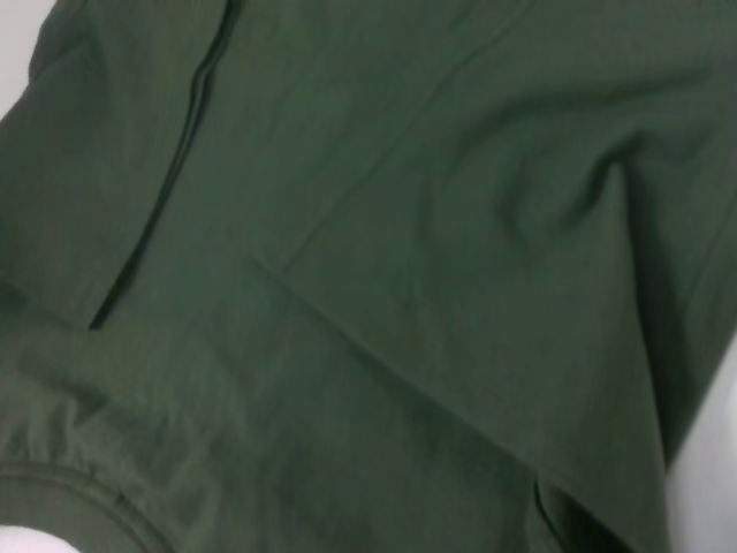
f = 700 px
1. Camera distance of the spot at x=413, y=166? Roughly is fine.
around 27 cm
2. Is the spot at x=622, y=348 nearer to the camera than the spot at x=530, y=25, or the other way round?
the spot at x=622, y=348
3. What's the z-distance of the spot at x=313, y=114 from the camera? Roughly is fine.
around 30 cm
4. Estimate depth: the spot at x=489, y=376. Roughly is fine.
around 22 cm
